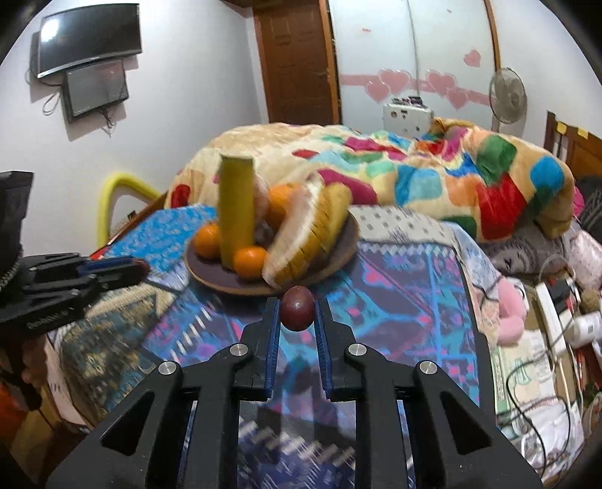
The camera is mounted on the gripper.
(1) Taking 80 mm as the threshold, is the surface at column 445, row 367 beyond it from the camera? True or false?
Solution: true
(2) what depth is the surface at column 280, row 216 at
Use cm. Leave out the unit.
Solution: 25.2
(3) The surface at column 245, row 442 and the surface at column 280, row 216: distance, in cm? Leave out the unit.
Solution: 21.5
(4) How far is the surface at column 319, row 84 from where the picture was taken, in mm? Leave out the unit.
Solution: 2111
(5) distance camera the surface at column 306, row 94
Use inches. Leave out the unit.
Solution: 88.0
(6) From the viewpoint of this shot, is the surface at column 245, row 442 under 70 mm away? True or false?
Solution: false
